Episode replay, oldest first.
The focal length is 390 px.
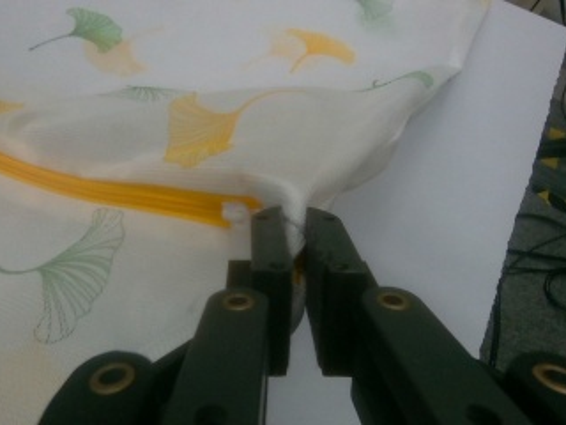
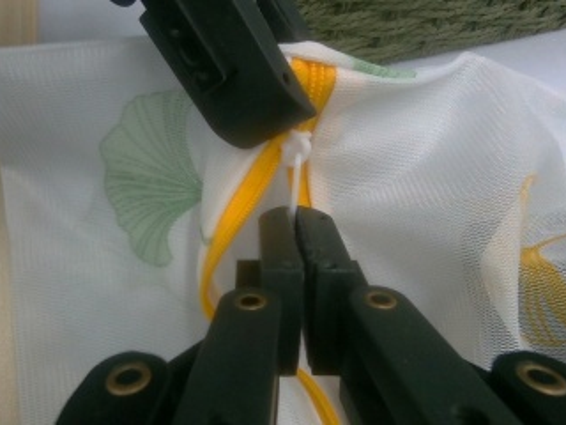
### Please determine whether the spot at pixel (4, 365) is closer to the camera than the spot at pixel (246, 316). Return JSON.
{"result": false}

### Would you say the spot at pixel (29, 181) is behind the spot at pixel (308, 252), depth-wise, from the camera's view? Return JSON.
{"result": true}

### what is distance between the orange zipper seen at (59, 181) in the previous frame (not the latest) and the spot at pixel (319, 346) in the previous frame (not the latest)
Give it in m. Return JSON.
{"result_m": 0.178}

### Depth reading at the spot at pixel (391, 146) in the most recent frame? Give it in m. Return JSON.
{"result_m": 0.107}

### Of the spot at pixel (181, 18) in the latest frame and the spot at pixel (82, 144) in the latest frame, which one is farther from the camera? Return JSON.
{"result": "spot at pixel (82, 144) in the latest frame"}

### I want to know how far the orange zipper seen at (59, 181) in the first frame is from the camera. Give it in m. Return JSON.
{"result_m": 0.197}

